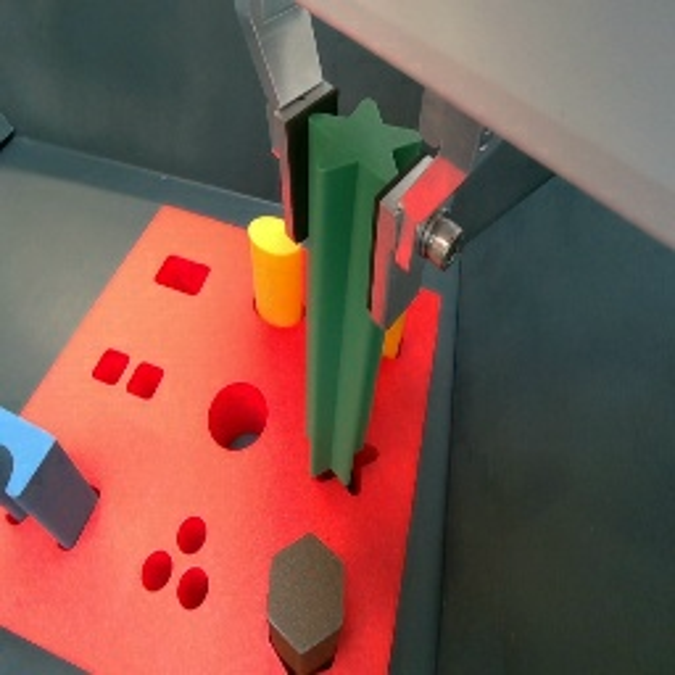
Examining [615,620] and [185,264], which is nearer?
[615,620]

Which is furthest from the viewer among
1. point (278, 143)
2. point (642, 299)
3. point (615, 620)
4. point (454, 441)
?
point (454, 441)

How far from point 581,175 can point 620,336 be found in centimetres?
21.5

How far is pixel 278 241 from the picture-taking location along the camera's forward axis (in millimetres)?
248

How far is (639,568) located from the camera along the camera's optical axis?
18.1cm

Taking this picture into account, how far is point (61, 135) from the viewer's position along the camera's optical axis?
1.445 feet

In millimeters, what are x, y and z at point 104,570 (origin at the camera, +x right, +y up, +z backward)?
(-112, -87, -203)

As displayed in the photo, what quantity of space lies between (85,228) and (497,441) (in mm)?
384

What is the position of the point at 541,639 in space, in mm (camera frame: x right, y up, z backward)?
(102, -109, -196)

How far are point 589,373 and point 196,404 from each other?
0.767ft

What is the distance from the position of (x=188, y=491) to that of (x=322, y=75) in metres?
0.277

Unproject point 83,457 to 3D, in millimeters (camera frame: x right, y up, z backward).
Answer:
(-139, -51, -230)

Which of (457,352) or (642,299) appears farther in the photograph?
(457,352)

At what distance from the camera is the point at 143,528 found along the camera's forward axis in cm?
21.3

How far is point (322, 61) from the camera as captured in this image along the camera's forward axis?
349 mm

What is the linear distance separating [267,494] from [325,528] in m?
0.035

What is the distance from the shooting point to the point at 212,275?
300 millimetres

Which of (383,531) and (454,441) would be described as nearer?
(383,531)

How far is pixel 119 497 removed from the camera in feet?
0.723

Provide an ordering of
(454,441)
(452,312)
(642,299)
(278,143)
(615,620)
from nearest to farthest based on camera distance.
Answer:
1. (278,143)
2. (615,620)
3. (642,299)
4. (454,441)
5. (452,312)

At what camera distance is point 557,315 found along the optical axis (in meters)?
0.274

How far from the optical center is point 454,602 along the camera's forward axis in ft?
0.777

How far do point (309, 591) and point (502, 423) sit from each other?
0.551 feet
